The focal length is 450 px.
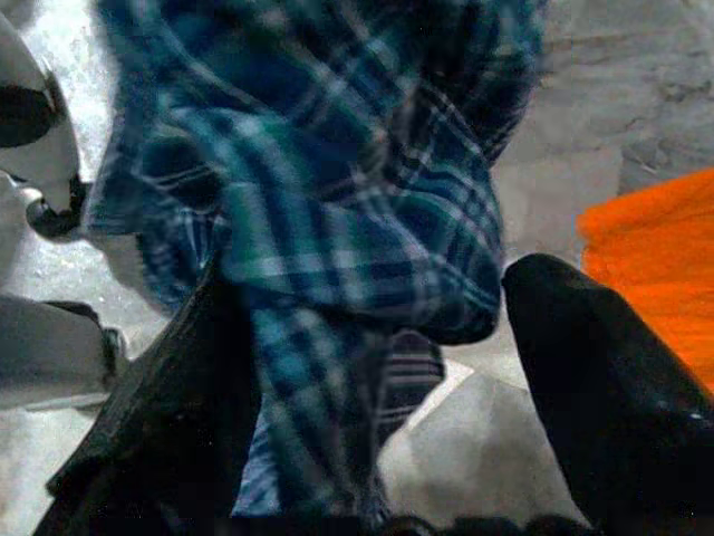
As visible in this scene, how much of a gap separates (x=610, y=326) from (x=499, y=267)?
0.030m

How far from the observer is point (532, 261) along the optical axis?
9.5cm

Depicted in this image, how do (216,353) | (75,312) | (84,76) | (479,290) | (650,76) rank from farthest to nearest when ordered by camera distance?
(650,76) → (84,76) → (75,312) → (479,290) → (216,353)

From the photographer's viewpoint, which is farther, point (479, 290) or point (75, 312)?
point (75, 312)

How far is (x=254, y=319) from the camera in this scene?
0.228ft

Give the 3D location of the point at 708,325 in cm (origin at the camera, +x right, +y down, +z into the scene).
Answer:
(50.6, 9.0, 64.8)

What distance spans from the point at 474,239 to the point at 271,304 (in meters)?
0.044

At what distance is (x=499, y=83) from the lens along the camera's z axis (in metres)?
0.091

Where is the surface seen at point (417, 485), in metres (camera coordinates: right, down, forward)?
(0.100, 0.364, 0.740)

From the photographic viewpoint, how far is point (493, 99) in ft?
0.314

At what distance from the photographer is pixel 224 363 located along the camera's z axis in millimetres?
63

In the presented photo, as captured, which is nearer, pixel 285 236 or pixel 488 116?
pixel 285 236

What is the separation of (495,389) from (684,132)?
2.623 ft

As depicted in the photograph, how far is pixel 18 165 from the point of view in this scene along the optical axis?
1.675 ft

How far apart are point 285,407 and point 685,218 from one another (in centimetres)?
74.0

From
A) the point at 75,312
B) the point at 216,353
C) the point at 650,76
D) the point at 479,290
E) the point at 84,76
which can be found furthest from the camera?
the point at 650,76

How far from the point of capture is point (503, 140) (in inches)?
4.65

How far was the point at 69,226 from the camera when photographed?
722mm

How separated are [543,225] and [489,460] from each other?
46.5cm

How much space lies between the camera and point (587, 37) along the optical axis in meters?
1.079

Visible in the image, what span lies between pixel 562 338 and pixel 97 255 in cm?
78.4

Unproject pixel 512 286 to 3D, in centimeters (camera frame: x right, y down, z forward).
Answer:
(3.3, 0.5, 9.6)

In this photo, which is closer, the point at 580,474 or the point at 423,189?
the point at 580,474
